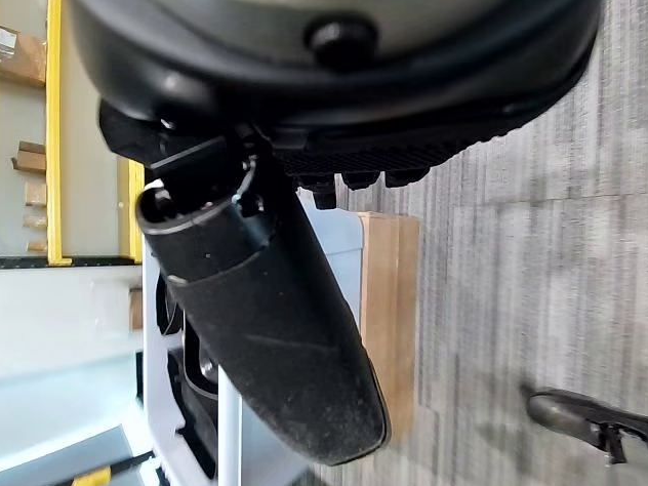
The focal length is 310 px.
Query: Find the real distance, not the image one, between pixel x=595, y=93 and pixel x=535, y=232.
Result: 23.4 cm
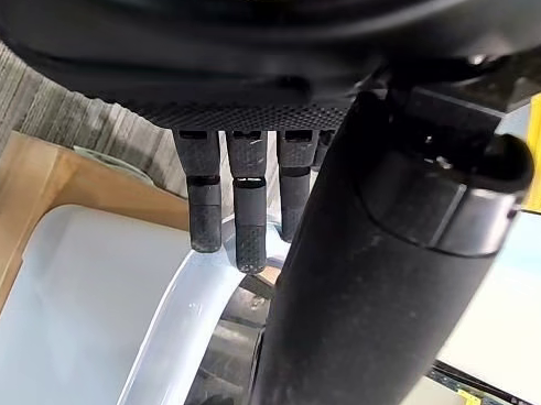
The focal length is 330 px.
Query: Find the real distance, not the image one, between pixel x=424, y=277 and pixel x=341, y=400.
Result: 4.7 cm
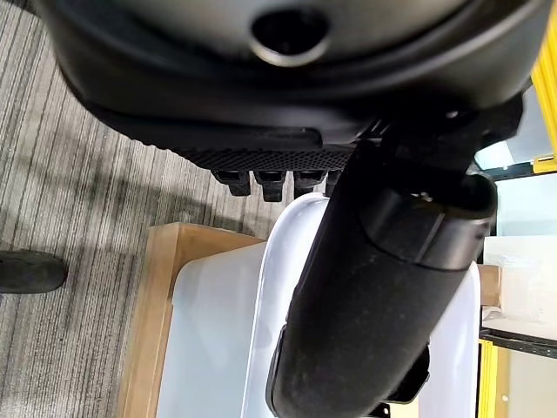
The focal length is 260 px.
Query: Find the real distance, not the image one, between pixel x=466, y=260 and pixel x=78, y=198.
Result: 57.6 cm
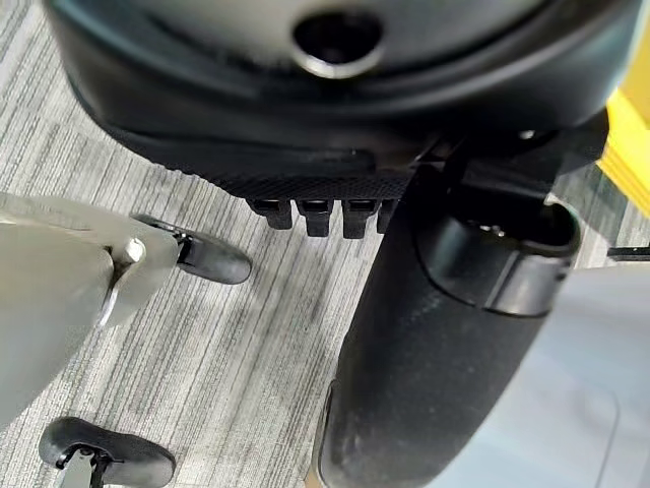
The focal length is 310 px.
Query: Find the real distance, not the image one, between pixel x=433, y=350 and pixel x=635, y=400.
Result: 27.6 cm
